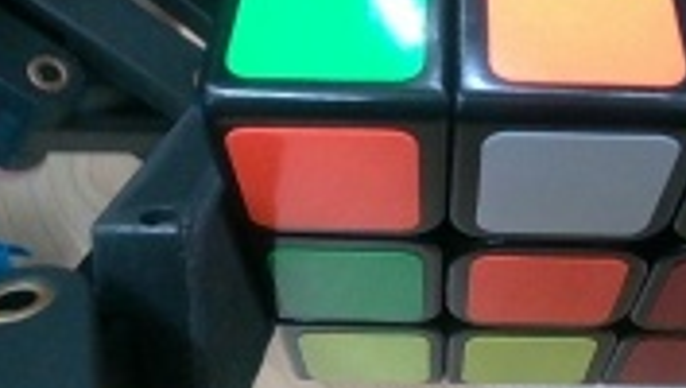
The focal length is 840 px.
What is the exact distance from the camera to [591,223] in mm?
63

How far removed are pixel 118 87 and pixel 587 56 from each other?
3.33 inches

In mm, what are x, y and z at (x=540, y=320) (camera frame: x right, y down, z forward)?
(18, 11, 77)

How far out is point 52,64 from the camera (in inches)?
4.51

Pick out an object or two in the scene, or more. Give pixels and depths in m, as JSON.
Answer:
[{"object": "scrambled puzzle cube", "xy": [579, 5], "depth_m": 0.057}]

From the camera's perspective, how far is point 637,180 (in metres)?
0.06

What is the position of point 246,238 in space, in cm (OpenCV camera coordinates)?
(-0.8, 0.3, 7.0)

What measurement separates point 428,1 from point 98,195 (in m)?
0.22

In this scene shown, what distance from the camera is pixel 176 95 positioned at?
0.397ft

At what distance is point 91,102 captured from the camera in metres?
0.12

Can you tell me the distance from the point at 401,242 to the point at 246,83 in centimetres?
2.0

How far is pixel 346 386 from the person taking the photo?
21.4cm

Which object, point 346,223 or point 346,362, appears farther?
point 346,362

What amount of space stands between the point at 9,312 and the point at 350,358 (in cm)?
3.7

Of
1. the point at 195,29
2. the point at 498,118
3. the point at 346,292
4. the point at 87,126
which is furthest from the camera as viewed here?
the point at 195,29

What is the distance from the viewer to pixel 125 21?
0.12m

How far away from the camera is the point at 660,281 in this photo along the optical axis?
69 millimetres
